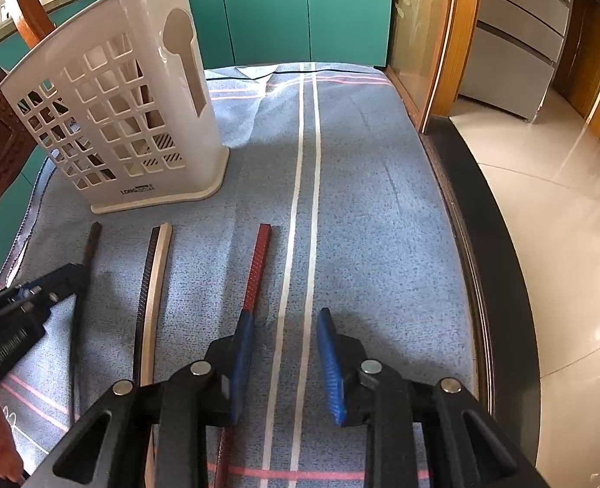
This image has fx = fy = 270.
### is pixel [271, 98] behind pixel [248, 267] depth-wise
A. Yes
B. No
A

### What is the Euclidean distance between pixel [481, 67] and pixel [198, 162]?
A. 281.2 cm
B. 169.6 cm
B

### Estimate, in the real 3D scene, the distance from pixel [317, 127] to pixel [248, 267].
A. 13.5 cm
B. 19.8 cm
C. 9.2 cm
A

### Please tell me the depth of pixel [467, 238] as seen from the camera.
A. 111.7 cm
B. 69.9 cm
B

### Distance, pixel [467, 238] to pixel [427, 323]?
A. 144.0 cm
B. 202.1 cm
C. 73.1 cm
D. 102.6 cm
C

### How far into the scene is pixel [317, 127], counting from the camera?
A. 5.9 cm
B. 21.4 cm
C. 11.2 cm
B

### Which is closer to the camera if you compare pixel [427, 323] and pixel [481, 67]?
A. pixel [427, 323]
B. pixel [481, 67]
A

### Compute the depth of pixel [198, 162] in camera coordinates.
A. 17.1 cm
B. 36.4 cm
A

